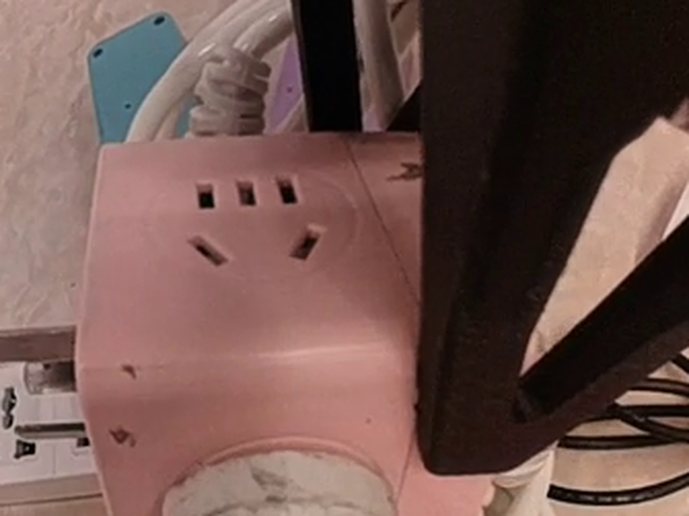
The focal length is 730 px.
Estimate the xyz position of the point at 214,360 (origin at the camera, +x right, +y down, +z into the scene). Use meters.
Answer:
(-0.015, 0.012, 0.083)

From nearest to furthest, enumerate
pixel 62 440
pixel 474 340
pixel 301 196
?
pixel 474 340, pixel 301 196, pixel 62 440

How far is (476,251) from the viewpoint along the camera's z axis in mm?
62

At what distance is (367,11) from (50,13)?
1.229 feet

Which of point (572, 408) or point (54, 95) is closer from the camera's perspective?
point (572, 408)

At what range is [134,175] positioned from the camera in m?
0.111

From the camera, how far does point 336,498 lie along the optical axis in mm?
84

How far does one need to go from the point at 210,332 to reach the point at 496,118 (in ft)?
0.158

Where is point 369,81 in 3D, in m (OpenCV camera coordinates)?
(0.005, -0.034, 0.136)

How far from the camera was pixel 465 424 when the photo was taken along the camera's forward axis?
3.36 inches

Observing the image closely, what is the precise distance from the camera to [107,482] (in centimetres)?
8.9

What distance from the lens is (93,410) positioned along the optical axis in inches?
3.23

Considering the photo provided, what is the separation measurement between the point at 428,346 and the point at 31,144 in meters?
0.354

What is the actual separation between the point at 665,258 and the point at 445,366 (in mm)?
30

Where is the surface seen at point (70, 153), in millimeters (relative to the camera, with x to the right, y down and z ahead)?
(-144, -56, 362)

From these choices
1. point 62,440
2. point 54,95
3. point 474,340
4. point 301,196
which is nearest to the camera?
point 474,340

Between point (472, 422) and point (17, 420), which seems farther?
point (17, 420)

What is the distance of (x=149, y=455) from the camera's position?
8.7cm

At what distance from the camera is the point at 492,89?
0.163 ft

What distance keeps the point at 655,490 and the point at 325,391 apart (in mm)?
160

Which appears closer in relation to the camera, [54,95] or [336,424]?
[336,424]

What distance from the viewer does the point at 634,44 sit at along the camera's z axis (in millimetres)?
44

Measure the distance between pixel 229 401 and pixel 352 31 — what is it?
0.070 meters
